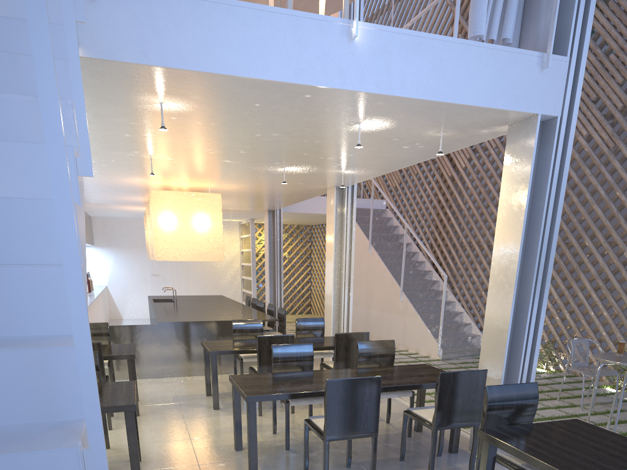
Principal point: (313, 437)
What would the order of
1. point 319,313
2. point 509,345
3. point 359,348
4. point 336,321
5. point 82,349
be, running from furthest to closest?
point 319,313, point 336,321, point 359,348, point 509,345, point 82,349

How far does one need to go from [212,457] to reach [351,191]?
2.27 meters

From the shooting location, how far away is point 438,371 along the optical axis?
2.18m

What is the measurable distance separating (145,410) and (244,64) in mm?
1742

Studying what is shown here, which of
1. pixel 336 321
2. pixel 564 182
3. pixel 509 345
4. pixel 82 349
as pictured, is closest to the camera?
pixel 82 349

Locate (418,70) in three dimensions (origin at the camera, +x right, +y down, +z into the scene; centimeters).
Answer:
(31, -108, 148)

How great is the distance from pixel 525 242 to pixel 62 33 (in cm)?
154

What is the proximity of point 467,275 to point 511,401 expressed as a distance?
335 cm

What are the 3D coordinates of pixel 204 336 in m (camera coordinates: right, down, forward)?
(-0.74, -0.68, 3.41)

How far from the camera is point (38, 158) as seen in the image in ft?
2.66

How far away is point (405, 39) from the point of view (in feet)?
4.73

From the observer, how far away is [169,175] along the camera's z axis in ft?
9.80

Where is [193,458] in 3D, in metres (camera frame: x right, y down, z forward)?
(-0.49, 0.09, 2.04)

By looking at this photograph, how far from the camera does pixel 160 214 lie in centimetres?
319

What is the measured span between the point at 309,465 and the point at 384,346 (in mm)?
751

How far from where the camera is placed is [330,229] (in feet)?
11.3

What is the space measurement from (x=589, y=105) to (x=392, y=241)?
2120mm

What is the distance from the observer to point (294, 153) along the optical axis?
7.60ft

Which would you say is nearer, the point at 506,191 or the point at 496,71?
the point at 496,71

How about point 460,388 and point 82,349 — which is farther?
point 460,388

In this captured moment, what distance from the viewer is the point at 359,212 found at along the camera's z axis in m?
5.30

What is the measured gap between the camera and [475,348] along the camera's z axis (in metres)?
4.29

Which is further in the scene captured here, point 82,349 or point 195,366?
point 195,366
